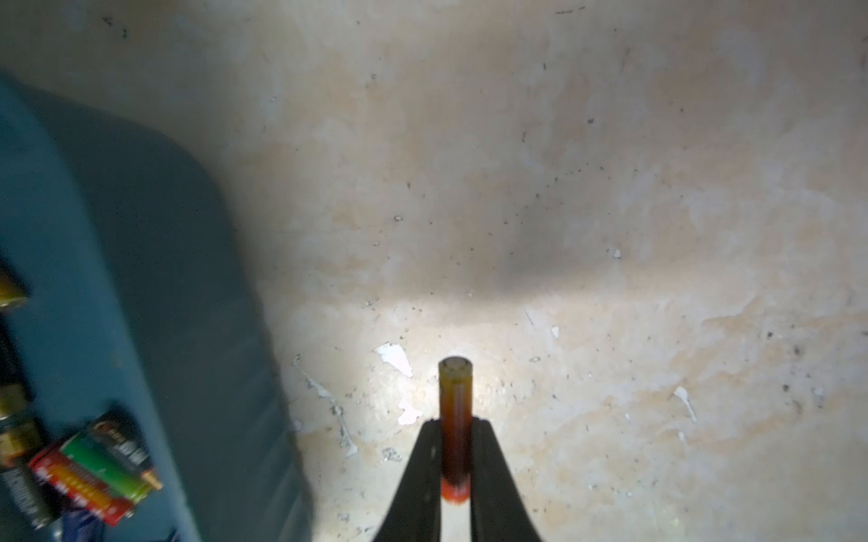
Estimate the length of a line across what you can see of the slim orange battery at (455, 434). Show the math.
Physical size ≈ 4.2 cm
Edges: (455, 357), (455, 503)
Size in pixels = 503 - 357 = 146 px
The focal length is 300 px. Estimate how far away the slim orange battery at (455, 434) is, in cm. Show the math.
Distance from the camera = focal length · physical size / size in pixels = 300 · 4.2 / 146 = 8.6 cm
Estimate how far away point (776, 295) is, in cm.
14.0
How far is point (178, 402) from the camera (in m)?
0.086
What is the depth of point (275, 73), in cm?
12.7
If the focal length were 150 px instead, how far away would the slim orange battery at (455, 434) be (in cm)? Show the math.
Distance from the camera = focal length · physical size / size in pixels = 150 · 4.2 / 146 = 4.3 cm
